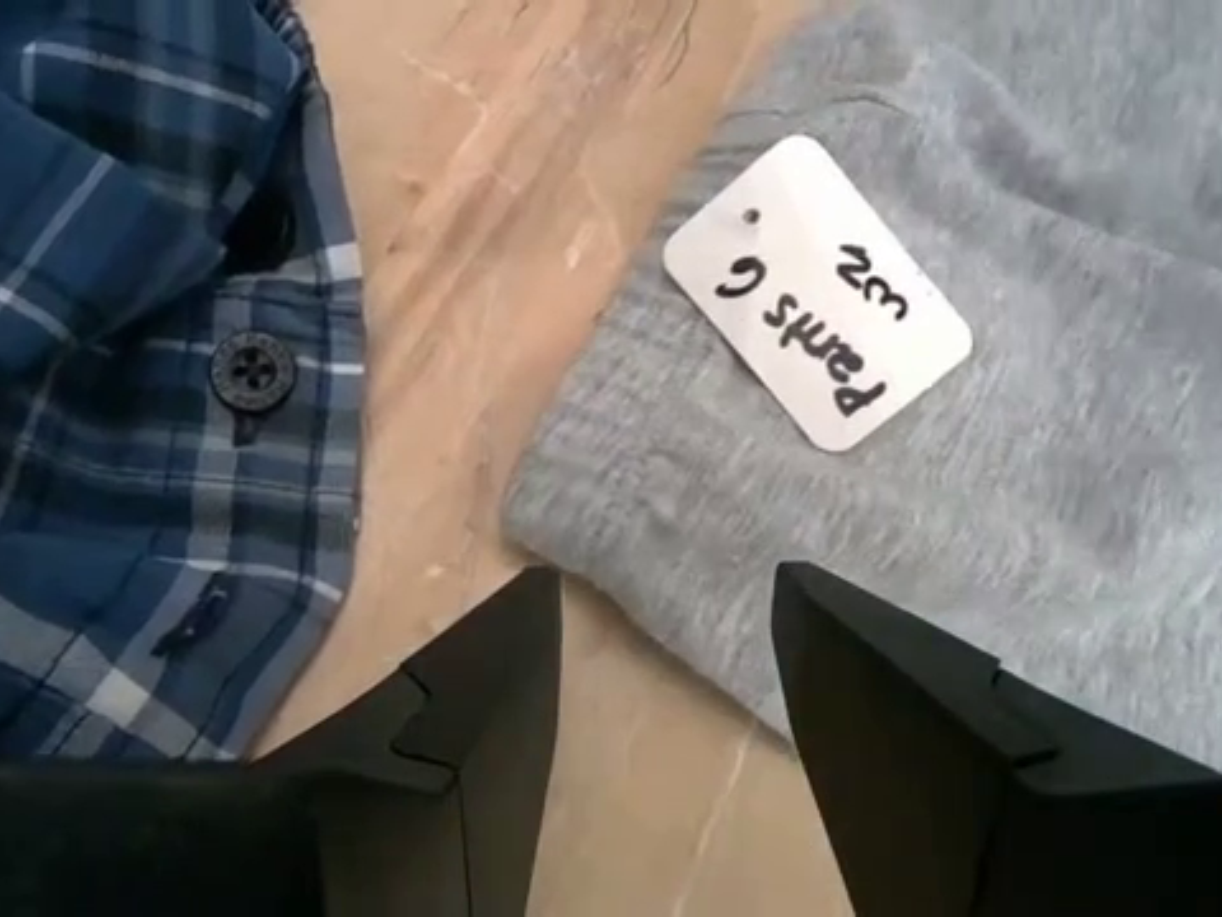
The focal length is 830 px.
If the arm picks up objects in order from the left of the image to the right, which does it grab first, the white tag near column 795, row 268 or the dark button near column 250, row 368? the dark button
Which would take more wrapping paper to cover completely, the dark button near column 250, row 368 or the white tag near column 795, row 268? the white tag
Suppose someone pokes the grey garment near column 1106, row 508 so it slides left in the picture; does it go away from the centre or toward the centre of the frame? toward the centre
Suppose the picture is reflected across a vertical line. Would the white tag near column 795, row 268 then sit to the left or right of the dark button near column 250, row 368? left
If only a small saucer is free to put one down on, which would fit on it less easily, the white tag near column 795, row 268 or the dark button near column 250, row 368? the white tag
